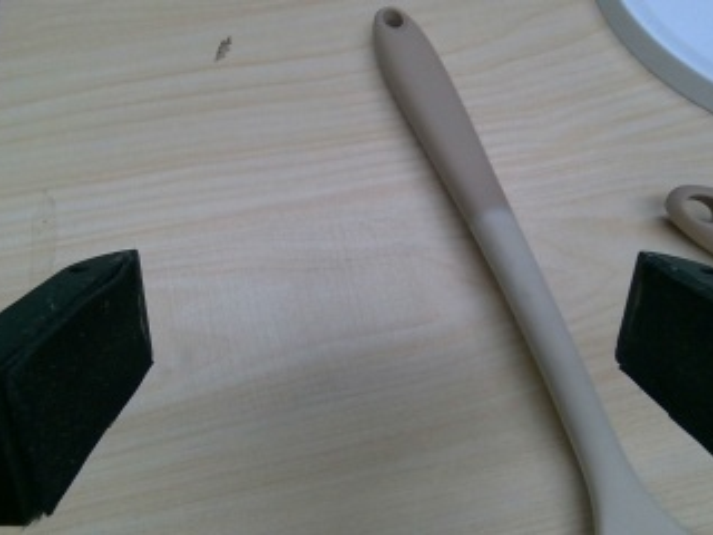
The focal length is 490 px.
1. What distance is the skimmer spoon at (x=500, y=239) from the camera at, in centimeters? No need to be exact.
17 cm.
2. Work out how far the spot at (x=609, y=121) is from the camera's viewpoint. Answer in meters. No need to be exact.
0.21 m.
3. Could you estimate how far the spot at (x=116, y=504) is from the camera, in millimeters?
151 mm.
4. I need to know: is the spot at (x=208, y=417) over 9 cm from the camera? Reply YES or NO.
YES.
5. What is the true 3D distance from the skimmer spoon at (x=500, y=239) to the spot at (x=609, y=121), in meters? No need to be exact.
0.09 m.
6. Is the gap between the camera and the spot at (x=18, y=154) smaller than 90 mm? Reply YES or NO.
NO.
